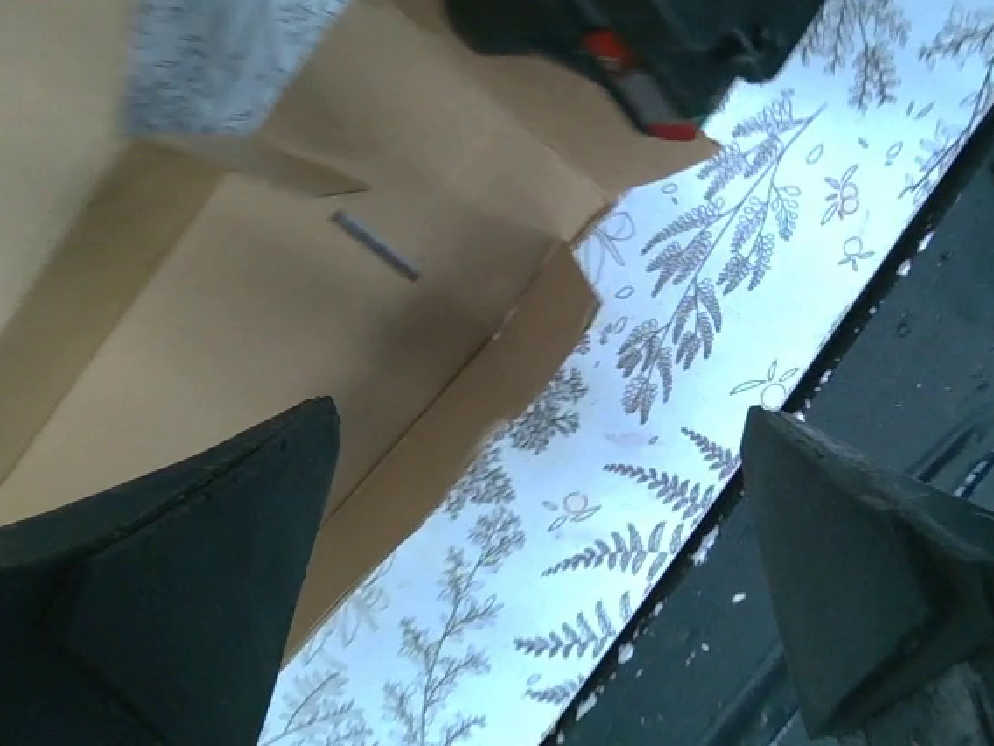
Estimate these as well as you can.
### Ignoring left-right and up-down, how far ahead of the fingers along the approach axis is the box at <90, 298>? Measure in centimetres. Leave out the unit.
5.5

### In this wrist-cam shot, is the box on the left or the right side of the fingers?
left

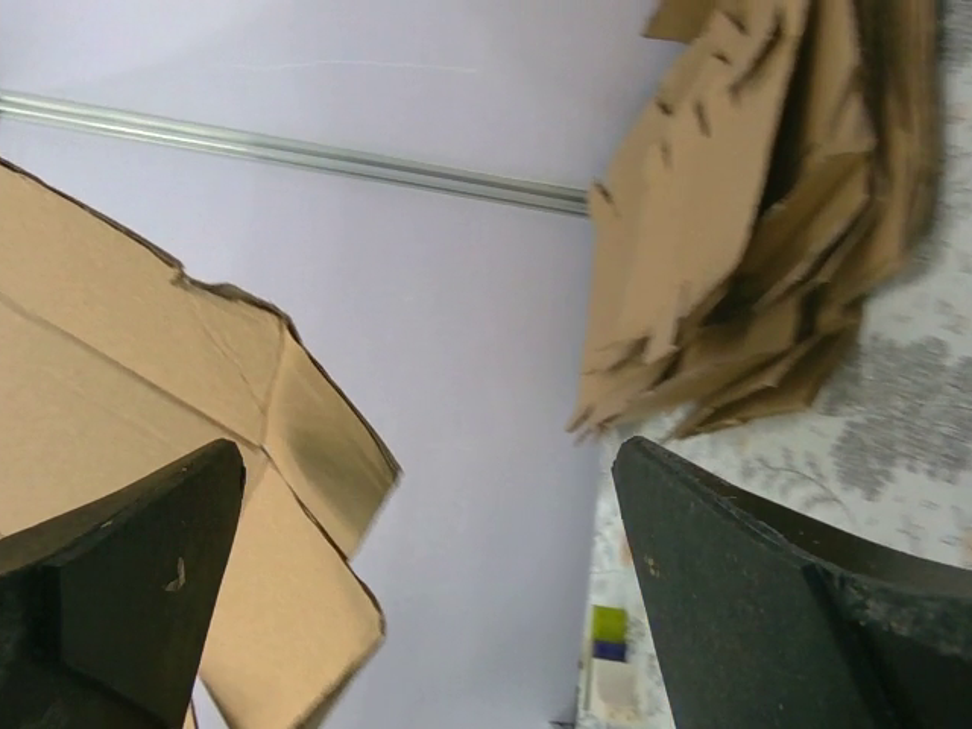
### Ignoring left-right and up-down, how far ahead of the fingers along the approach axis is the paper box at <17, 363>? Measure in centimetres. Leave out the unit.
5.3

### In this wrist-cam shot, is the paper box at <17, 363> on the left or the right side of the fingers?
left

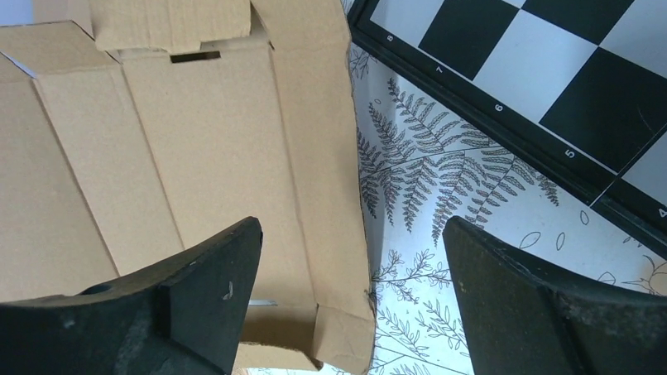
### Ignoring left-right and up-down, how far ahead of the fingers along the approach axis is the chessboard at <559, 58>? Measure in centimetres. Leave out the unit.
5.0

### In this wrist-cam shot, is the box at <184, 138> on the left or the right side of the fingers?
left

